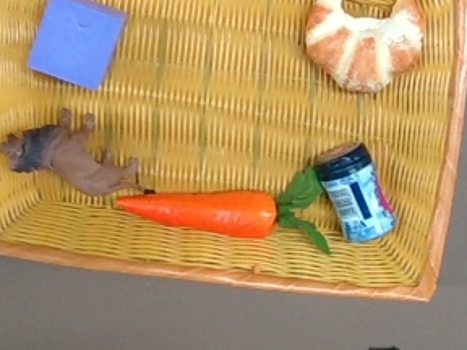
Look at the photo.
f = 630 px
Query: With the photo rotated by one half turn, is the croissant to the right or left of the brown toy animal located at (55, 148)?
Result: left
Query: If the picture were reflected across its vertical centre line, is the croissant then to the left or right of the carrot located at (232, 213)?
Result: left
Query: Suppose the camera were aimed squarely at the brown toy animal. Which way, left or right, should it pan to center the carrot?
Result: right
